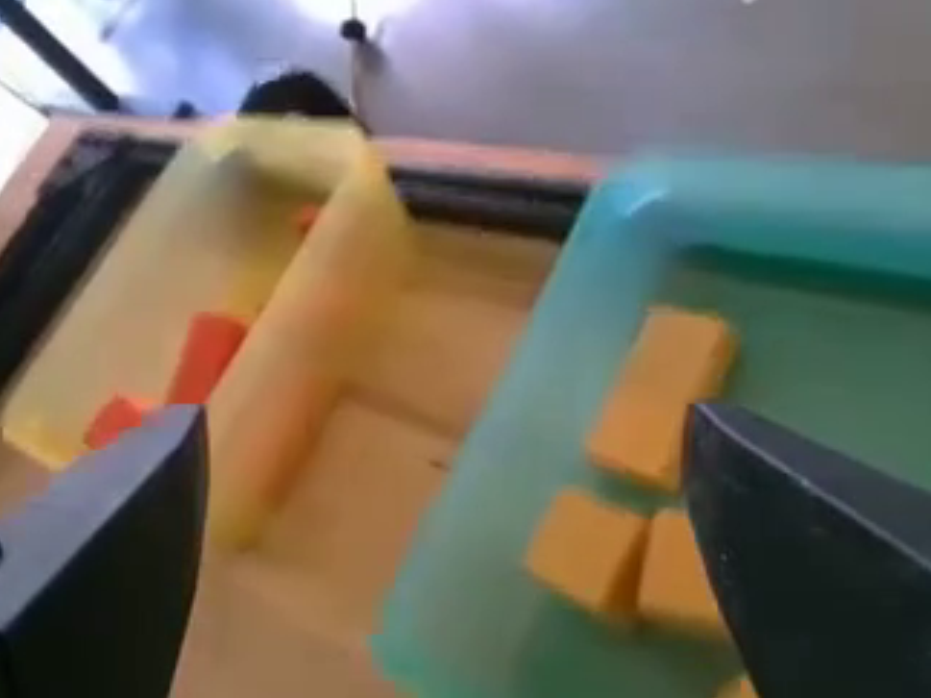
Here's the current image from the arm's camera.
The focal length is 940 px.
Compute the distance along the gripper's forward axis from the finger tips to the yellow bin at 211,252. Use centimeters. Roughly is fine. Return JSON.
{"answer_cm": 38}

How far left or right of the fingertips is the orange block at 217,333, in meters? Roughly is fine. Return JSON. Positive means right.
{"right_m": -0.08}

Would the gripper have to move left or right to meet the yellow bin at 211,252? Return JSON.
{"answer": "left"}

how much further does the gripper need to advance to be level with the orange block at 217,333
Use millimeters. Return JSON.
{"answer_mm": 314}

